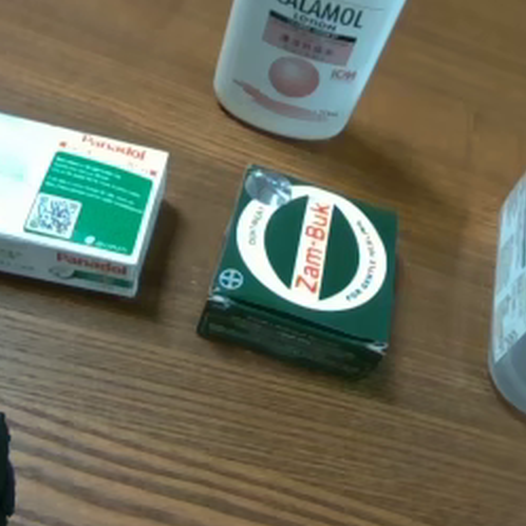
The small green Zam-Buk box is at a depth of 23 centimeters.
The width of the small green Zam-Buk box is 6 centimeters.
